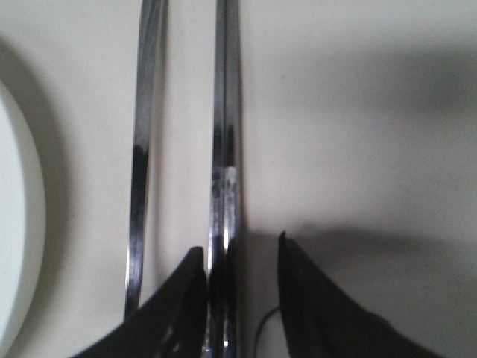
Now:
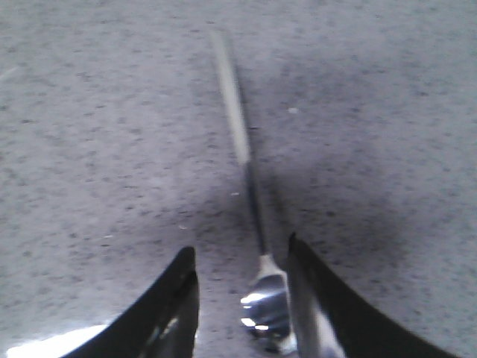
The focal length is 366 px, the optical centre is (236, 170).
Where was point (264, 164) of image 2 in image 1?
out of view
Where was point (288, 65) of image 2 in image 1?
out of view
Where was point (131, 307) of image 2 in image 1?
on the gripper
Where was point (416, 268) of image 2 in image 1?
out of view
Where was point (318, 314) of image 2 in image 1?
on the gripper
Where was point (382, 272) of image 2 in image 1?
out of view
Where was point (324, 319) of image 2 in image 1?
on the gripper
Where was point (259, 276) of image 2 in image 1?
out of view
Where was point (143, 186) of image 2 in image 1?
out of view
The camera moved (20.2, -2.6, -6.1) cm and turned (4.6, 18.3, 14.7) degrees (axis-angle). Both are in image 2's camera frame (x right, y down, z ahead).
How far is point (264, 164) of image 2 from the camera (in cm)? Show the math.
In image 1: out of view, so can't triangulate
Depth ≈ 20.8 cm
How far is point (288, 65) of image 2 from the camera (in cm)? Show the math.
In image 1: out of view, so can't triangulate
Depth ≈ 21.7 cm
